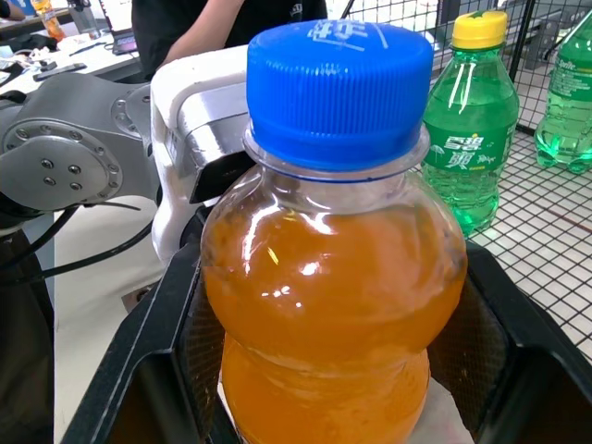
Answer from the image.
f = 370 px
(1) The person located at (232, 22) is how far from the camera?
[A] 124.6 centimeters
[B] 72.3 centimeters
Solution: B
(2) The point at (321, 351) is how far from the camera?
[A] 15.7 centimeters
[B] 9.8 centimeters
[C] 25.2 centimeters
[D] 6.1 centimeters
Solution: D
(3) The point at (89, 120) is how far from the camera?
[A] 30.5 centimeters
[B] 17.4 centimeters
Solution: B
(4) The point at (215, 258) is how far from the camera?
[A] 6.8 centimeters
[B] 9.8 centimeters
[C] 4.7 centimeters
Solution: A
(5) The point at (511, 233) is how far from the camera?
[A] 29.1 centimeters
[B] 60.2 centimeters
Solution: A
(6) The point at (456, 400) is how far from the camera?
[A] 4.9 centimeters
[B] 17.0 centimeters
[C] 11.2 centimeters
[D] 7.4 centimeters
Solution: D
